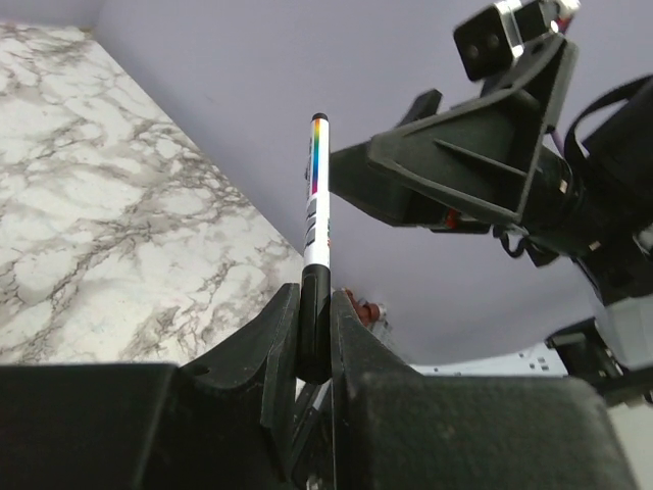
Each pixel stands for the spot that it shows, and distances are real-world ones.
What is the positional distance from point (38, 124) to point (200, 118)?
0.929 feet

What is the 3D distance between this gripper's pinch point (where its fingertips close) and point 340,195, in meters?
0.114

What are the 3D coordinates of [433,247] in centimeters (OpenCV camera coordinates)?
(19.1, -0.4, 73.7)

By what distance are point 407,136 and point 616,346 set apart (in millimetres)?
402

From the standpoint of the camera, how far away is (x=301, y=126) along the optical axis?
2.352 ft

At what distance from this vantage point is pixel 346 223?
2.522ft

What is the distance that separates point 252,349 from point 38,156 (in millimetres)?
572

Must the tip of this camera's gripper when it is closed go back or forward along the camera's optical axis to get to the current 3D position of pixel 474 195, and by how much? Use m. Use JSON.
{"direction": "forward", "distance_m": 0.046}

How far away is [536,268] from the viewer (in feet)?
2.272

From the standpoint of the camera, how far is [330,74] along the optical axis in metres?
0.668

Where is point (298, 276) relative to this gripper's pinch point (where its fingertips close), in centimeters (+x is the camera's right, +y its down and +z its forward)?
(-5.1, 3.0, 59.4)

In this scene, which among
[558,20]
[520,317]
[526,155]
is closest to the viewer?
[526,155]

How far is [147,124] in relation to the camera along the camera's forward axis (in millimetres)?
697

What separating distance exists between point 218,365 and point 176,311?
1.566 feet

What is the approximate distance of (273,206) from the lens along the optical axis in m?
0.796

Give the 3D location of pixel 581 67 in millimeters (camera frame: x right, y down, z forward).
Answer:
(357, -258, 560)

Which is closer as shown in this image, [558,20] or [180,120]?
[558,20]

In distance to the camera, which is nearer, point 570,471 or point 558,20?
point 570,471

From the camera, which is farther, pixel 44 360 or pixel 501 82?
pixel 44 360

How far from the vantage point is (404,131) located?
17.9cm

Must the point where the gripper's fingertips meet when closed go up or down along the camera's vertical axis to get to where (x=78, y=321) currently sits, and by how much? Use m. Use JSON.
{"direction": "down", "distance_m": 0.058}

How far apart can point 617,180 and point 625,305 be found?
173 millimetres

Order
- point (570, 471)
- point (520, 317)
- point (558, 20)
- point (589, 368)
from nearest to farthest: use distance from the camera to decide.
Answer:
point (570, 471) → point (558, 20) → point (589, 368) → point (520, 317)

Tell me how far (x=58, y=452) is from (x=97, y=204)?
58.2 centimetres

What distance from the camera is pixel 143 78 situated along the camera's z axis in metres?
0.766

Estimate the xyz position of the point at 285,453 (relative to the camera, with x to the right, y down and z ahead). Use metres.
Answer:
(-0.012, 0.054, 0.105)

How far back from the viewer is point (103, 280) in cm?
47.3
